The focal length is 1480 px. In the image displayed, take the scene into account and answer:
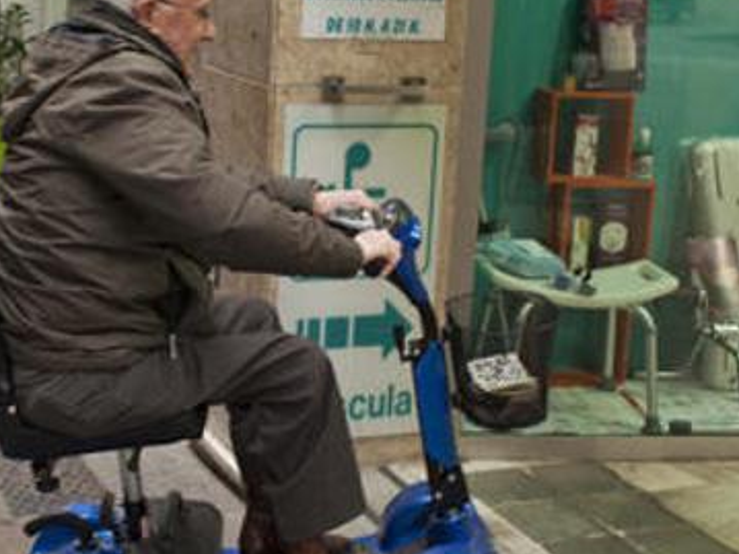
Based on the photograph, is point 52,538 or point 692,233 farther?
point 692,233

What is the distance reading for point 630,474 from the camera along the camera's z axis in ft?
17.1

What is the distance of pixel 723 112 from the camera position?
5624mm

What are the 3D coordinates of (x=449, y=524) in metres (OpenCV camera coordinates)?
(0.20, 0.61, 3.67)

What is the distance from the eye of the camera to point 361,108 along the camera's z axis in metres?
4.82

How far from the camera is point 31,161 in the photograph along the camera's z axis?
328cm

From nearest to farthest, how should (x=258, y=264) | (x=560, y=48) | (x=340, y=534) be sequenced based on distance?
(x=258, y=264)
(x=340, y=534)
(x=560, y=48)

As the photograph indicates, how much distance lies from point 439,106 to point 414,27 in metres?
0.28

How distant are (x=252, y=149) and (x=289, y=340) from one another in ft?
5.17

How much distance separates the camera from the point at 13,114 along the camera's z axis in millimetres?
3305

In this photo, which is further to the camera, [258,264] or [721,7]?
[721,7]

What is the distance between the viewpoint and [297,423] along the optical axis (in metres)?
3.37

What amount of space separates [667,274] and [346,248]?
8.59ft

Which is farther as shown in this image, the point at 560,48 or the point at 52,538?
the point at 560,48

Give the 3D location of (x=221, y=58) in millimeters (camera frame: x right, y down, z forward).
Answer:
(-512, -753, 5105)

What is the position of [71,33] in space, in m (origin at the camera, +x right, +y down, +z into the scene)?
(-0.66, -0.54, 3.27)

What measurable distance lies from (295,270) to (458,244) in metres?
1.95

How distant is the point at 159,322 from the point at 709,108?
2903mm

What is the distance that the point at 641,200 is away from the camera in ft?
18.1

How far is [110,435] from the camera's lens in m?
3.29

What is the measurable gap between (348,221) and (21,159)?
75cm

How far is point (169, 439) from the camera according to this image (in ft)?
11.0

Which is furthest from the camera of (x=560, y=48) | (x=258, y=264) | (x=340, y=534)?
(x=560, y=48)
